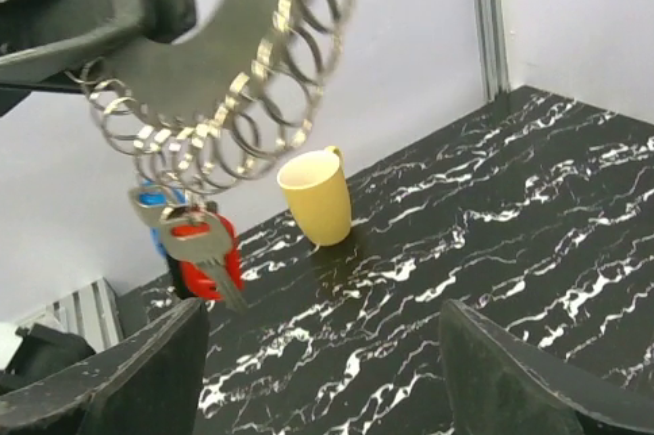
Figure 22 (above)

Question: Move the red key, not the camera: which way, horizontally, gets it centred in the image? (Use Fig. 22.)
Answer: right

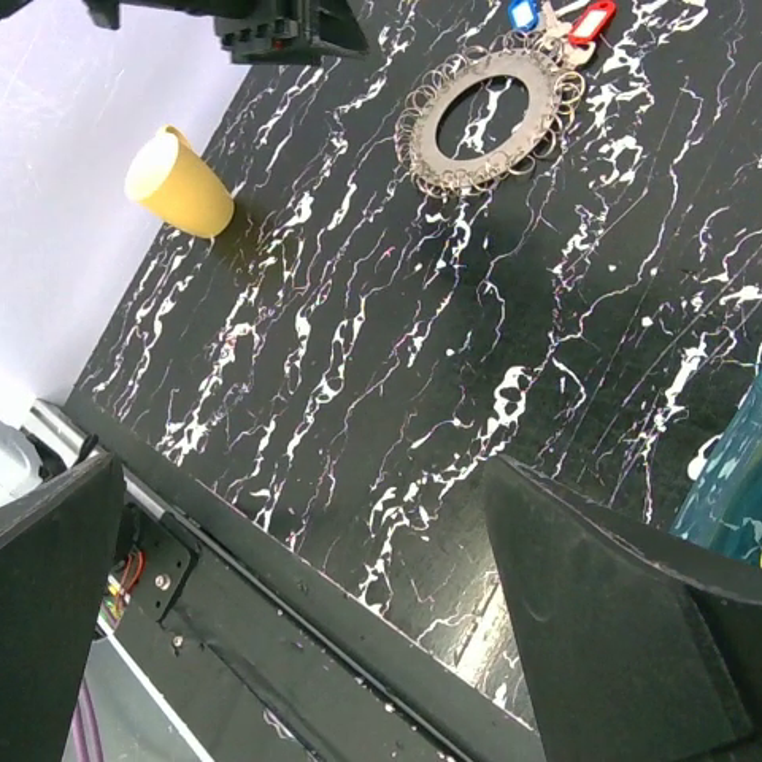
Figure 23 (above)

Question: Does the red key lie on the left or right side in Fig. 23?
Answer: right

